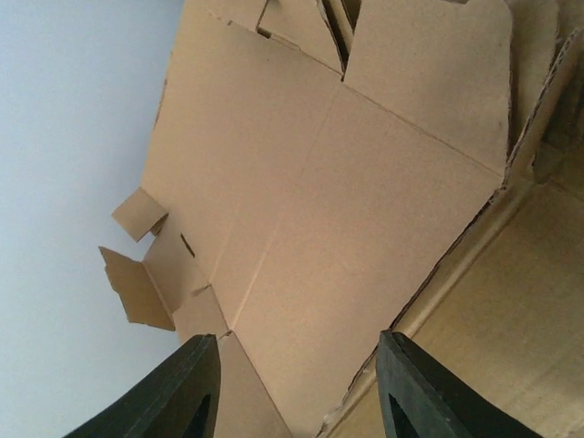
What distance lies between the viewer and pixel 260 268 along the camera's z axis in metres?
0.223

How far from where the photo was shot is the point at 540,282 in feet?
0.367

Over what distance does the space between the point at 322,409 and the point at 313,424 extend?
10mm

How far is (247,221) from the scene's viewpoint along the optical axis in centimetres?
23.9

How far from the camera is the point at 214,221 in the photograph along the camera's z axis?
272mm

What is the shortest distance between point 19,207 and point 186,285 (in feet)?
0.585

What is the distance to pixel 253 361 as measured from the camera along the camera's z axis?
21.4 cm

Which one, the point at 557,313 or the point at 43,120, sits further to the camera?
the point at 43,120

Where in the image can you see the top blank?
[348,210]

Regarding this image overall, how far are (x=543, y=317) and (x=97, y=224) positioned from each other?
37.5 cm

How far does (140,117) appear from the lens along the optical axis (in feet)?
1.261

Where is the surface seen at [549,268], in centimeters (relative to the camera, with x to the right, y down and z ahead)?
(8.1, 1.5, 11.2)

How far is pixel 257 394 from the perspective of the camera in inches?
8.01

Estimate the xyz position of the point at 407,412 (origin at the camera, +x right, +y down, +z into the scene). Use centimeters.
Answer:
(2.5, 4.1, 7.6)

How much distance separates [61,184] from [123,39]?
16.1 cm

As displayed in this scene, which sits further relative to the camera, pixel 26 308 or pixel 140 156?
pixel 140 156

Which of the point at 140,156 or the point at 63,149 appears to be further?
the point at 140,156

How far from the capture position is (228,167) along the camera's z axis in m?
0.259
